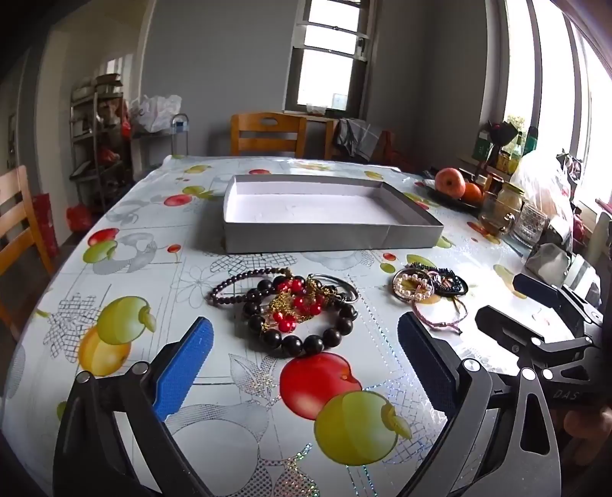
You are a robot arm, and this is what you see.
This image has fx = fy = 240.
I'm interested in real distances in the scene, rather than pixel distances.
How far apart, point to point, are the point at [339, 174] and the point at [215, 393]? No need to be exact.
~0.59 m
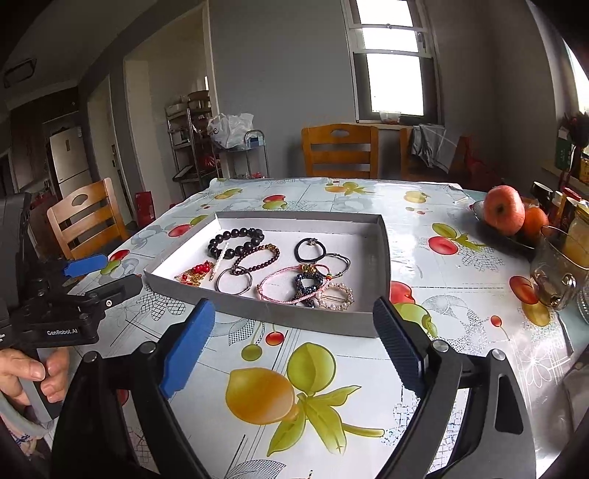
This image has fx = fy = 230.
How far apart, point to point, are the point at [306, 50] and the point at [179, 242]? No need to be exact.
~1.36 m
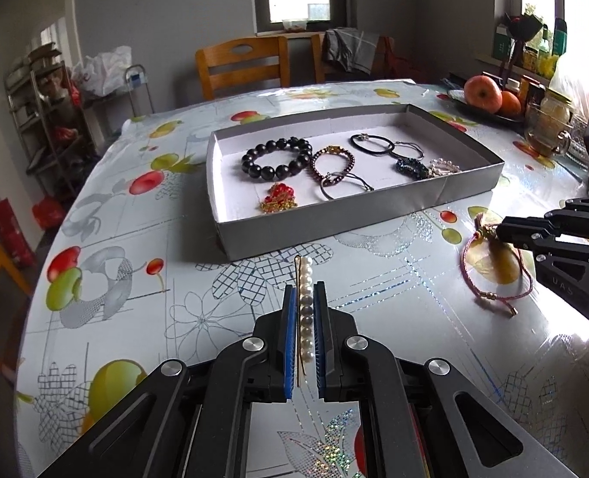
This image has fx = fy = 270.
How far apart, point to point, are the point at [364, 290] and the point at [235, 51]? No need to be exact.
~1.24 m
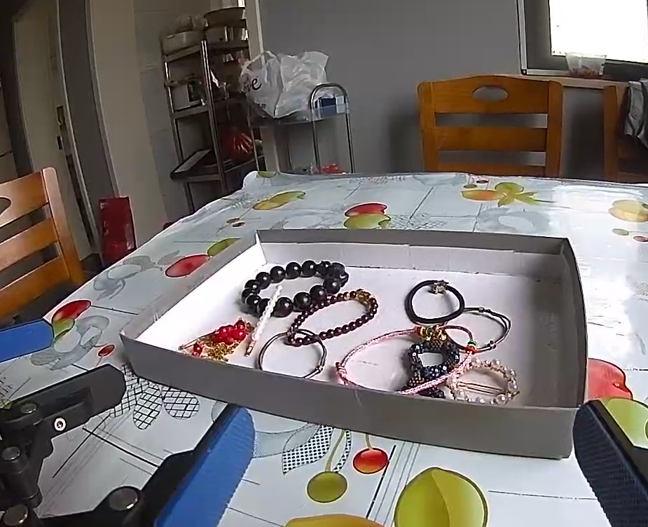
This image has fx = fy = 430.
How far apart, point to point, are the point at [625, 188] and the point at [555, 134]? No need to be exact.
~0.63 m
